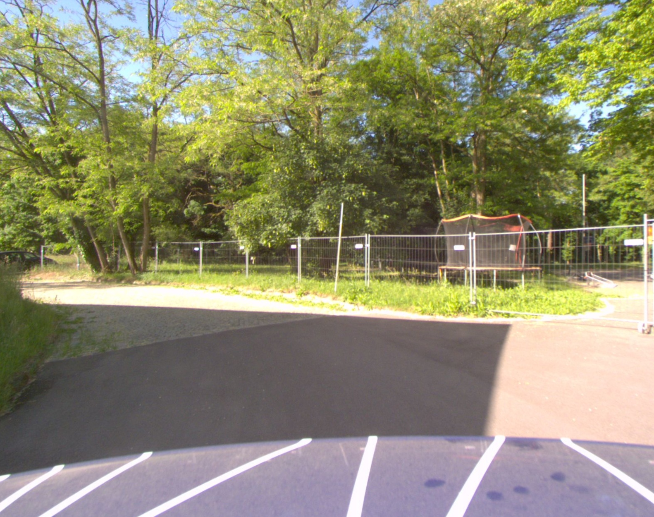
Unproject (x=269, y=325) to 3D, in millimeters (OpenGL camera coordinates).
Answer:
(-1172, -1456, -8477)

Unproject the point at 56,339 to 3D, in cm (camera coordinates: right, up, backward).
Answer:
(-488, -148, -769)

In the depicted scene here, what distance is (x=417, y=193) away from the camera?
107 ft

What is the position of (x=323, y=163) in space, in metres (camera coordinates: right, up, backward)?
(-0.02, 3.36, -13.41)

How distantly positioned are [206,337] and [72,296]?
10.6m

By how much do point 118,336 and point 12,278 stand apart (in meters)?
2.67

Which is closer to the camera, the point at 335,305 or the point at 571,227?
the point at 335,305

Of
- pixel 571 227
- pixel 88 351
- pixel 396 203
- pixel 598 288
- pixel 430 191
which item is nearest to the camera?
pixel 88 351

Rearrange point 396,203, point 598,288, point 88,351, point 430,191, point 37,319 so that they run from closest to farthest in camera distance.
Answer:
point 88,351, point 37,319, point 396,203, point 598,288, point 430,191

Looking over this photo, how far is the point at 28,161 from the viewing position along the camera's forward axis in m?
21.0

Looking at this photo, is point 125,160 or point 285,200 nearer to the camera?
point 285,200

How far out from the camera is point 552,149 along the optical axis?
23413mm

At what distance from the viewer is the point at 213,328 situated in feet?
28.0

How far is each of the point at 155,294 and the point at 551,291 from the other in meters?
15.4

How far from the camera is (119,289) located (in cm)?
1758

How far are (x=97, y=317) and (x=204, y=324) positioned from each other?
137 inches

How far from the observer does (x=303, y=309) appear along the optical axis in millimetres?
10950

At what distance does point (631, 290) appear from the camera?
52.7ft

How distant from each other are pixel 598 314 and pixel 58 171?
84.6ft

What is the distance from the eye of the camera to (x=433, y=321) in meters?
8.62

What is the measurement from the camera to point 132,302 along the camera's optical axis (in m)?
13.2

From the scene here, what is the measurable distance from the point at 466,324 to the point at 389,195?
27.7 feet

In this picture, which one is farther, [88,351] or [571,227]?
[571,227]
